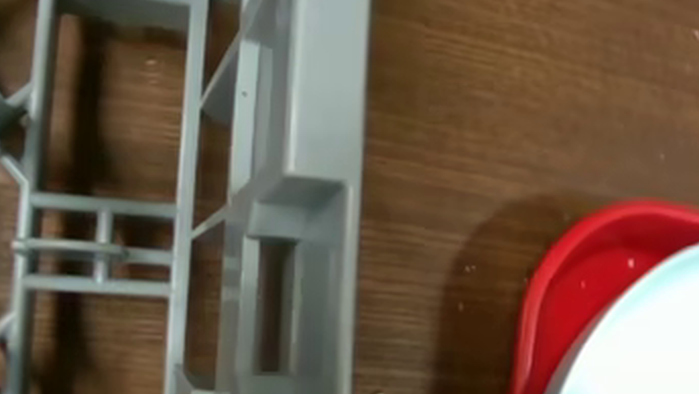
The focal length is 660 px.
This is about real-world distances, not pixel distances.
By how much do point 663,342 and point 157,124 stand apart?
18.1 cm

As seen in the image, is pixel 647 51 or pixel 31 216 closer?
pixel 31 216

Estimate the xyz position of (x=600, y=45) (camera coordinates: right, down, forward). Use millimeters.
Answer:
(89, -53, 248)

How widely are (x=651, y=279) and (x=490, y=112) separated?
0.074 m

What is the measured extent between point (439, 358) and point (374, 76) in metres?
0.091

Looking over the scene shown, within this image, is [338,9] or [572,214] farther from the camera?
[572,214]

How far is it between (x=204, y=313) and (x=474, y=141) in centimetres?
10.7

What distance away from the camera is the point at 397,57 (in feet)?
0.718

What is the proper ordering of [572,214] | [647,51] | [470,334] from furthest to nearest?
1. [647,51]
2. [572,214]
3. [470,334]

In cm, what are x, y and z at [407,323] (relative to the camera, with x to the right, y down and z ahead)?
(1.7, 3.9, 20.3)

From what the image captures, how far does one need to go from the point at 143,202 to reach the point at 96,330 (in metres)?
0.036

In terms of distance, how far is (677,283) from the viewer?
0.755 feet

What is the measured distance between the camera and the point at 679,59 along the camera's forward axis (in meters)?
0.260

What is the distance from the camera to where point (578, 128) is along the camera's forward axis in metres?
0.239

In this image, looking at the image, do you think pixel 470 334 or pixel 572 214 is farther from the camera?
pixel 572 214

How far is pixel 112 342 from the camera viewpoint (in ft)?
0.540

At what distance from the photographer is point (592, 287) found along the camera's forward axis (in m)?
0.223

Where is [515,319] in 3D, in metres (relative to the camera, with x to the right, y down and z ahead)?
(0.053, 0.040, 0.217)

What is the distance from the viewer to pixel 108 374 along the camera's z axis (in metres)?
0.163

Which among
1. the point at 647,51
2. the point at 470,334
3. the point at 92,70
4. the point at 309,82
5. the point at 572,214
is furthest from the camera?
the point at 647,51

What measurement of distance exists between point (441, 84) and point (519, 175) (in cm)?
4.0

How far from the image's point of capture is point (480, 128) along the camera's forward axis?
225mm

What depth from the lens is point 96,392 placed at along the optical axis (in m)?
0.162
